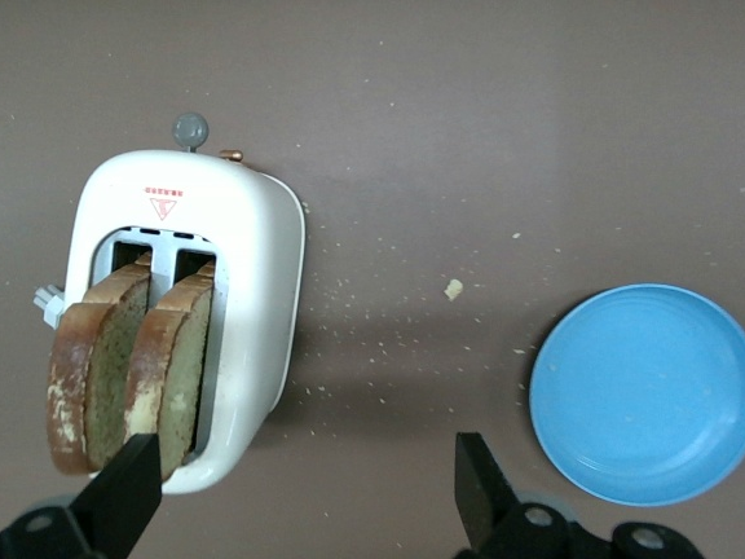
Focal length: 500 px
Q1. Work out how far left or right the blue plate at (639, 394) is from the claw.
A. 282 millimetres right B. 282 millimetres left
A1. A

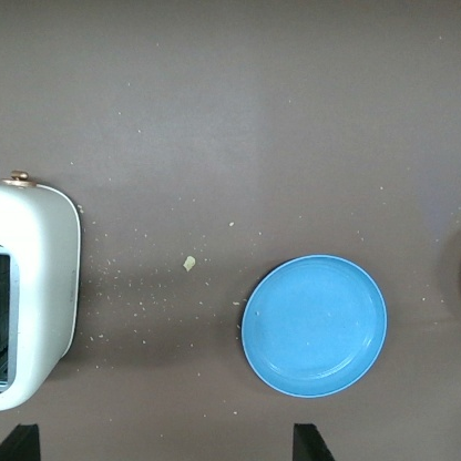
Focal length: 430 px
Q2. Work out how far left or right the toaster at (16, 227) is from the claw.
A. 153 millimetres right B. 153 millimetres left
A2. B

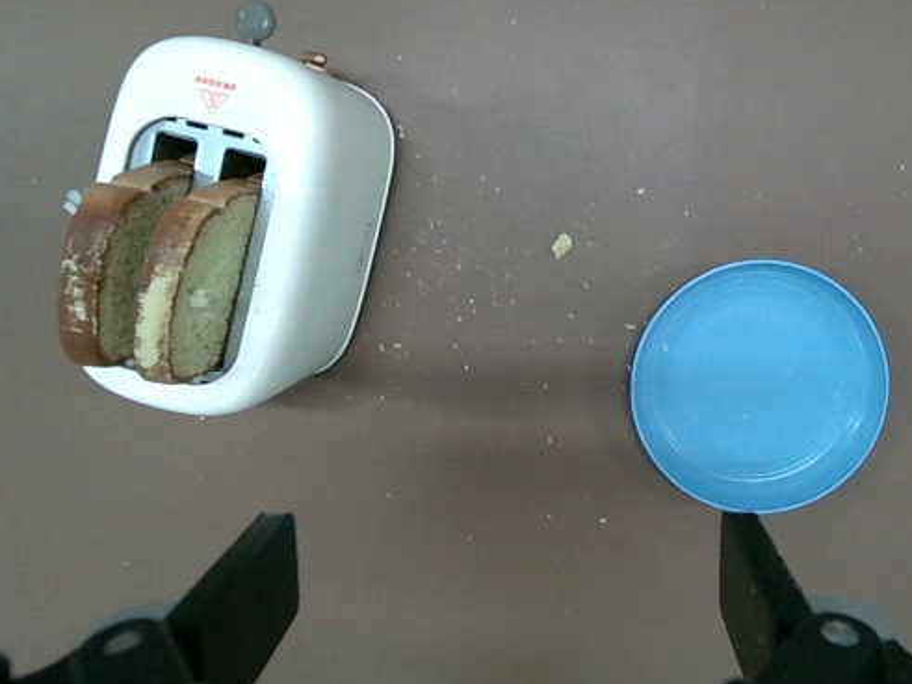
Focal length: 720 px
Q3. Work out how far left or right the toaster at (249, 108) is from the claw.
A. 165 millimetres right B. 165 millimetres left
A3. B

